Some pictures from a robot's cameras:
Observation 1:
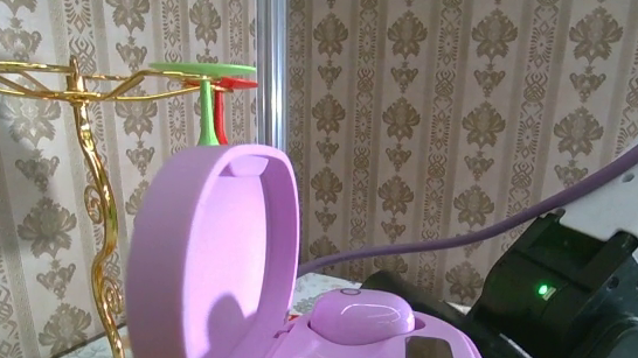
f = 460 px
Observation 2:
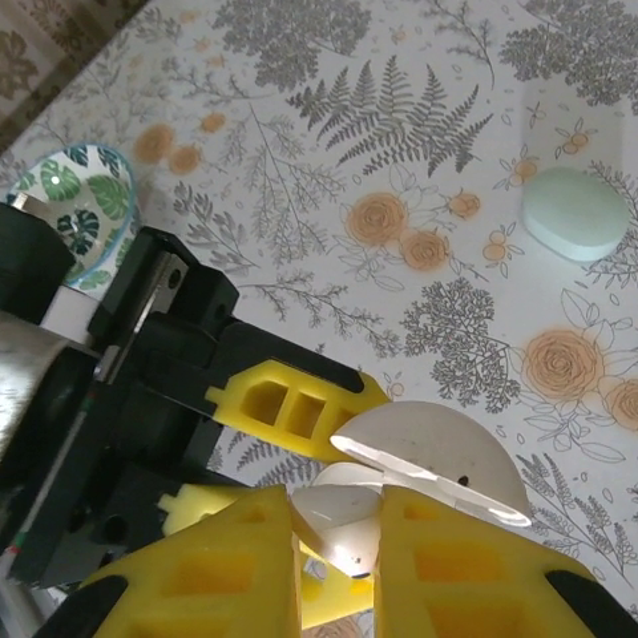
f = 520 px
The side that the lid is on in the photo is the right.
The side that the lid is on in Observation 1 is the left.
